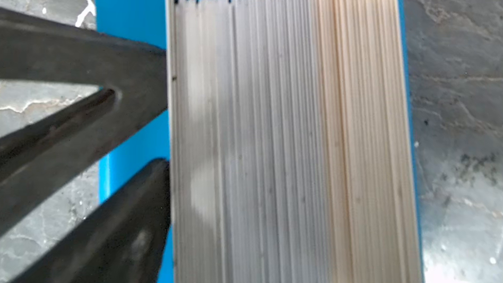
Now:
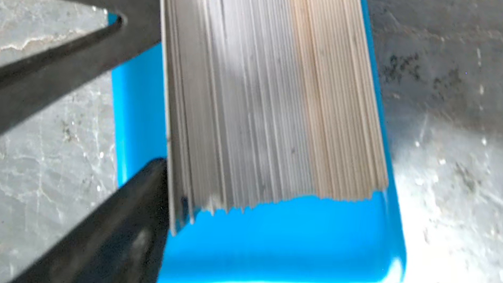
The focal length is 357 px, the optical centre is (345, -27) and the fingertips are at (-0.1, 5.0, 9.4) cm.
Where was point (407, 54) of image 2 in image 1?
[481, 154]
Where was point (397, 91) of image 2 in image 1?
[468, 196]
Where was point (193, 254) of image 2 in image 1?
out of view
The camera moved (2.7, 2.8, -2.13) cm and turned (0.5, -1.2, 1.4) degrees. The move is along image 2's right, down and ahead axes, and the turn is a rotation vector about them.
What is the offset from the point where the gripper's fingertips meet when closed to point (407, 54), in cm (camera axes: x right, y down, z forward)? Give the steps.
In image 1: (481, 154)
Lens distortion: small
Corrected for the turn = (481, 154) rotated by (-0.5, 1.2, -1.4) degrees = (495, 156)
Parallax in y = 156 - 54 = 102 px
Pixels from centre = 156 - (-27) = 183 px
Depth = (focal length * move down - pixels from centre * move ahead) / parallax = (357 * 2.8 - 183 * (-2.13)) / 102 = (999.6 - (-389.79)) / 102 = 1389.39 / 102 = 13.6 cm
Right of the camera ≈ 2.4 cm
Down from the camera ≈ 2.9 cm
Offset = (right, down, depth) - fingertips = (2.4, 2.9, 13.6) - (-0.1, 5.0, 9.4) = (2.5, -2.1, 4.2) cm
Would the fingertips close on that exact spot? no
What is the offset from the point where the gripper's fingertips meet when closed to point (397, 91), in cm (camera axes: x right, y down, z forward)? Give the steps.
In image 1: (468, 196)
Lens distortion: small
Corrected for the turn = (468, 196) rotated by (-0.5, 1.2, -1.4) degrees = (483, 199)
Parallax in y = 199 - 91 = 108 px
Pixels from centre = 199 - (-27) = 226 px
Depth = (focal length * move down - pixels from centre * move ahead) / parallax = (357 * 2.8 - 226 * (-2.13)) / 108 = (999.6 - (-481.38)) / 108 = 1480.98 / 108 = 13.7 cm
Right of the camera ≈ 2.0 cm
Down from the camera ≈ 4.3 cm
Offset = (right, down, depth) - fingertips = (2.0, 4.3, 13.7) - (-0.1, 5.0, 9.4) = (2.1, -0.7, 4.3) cm
Would the fingertips close on that exact spot? no
